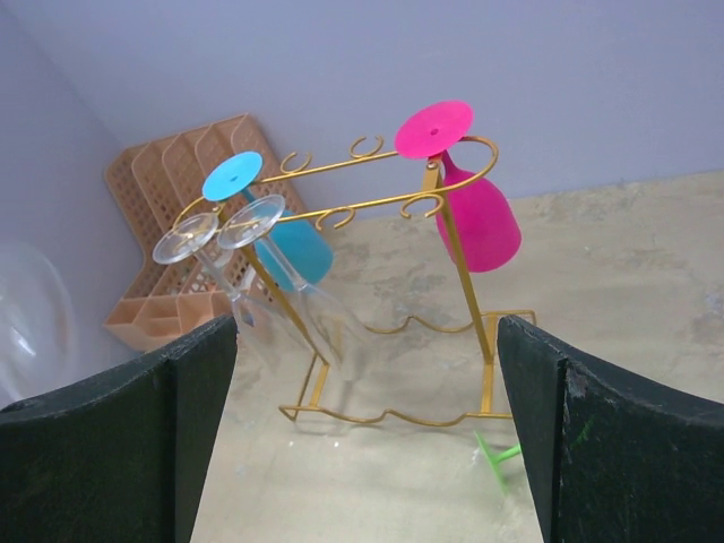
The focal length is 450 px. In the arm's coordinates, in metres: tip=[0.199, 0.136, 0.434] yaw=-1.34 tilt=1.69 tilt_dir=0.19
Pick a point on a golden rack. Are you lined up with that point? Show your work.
Golden rack: pixel (431, 187)
Where the gripper would land if lowered straight down: below the picture
Error right in the picture: about 0.020 m
Error up in the picture: about 0.203 m
Picture right, in the arm's axes = (cos(yaw), sin(yaw)) = (cos(-1.34), sin(-1.34)) = (0.229, -0.973)
Picture up, in the arm's axes = (-sin(yaw), cos(yaw)) = (0.973, 0.229)
Move = error right * picture right + error up * picture up = 0.020 * (0.229, -0.973) + 0.203 * (0.973, 0.229) = (0.202, 0.027) m
Target = tip + move = (0.199, 0.136) + (0.202, 0.027) = (0.401, 0.163) m
Distance to move = sqrt(0.202^2 + 0.027^2) = 0.204 m
Lined up (within 0.02 m)? 0.204 >= 0.02, so no
